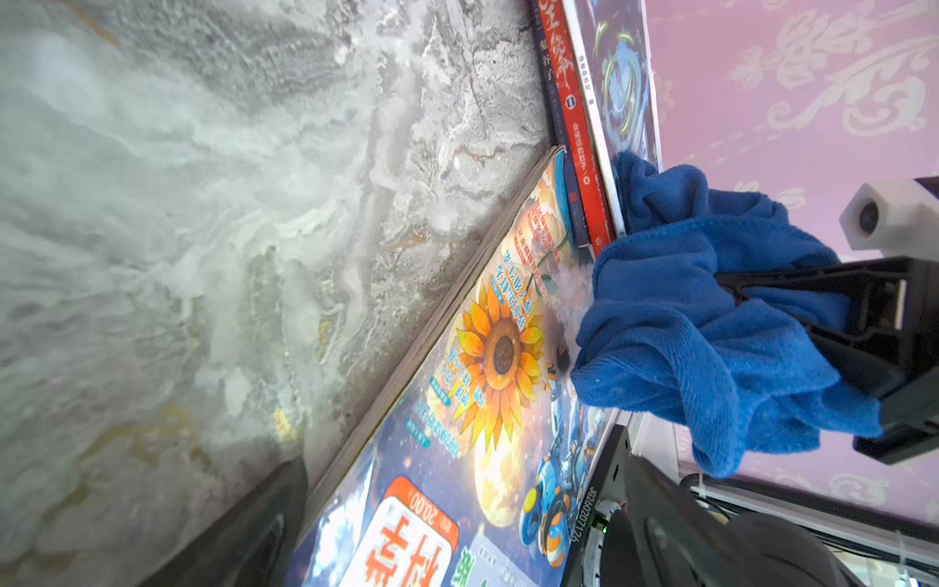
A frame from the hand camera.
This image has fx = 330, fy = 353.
How much up or down, in tool terms, separates the jaws' aim from the book located at (448, 494) (cm)?

The book located at (448, 494) is 5 centimeters down.

How far forward until the jaws are level with the cloth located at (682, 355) (cm)?

Around 5 centimeters to go.

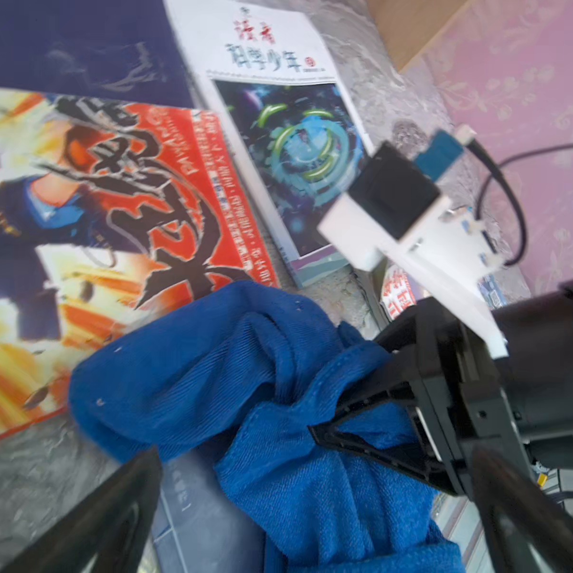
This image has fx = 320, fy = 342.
How much up or down, in tool terms, separates the jaws' aim from the book located at (57, 216) (cm)?

The book located at (57, 216) is 4 centimeters up.

How far forward until the jaws are level with the cover located at (98, 48) (cm)?

Around 18 centimeters to go.

